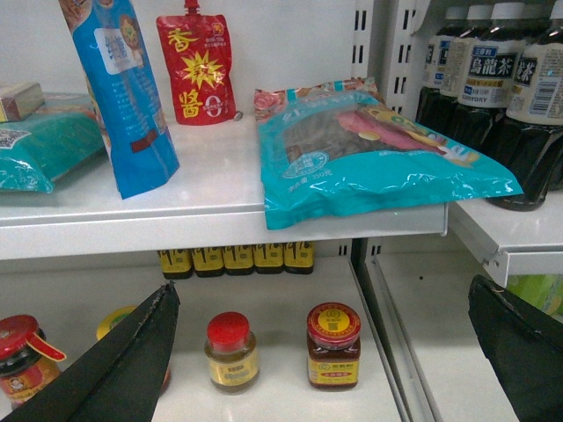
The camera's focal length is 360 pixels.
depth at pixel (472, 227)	388 mm
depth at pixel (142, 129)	321 mm
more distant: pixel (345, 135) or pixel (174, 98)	Pixel (174, 98)
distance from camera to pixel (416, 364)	548 mm
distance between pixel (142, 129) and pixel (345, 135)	191 mm
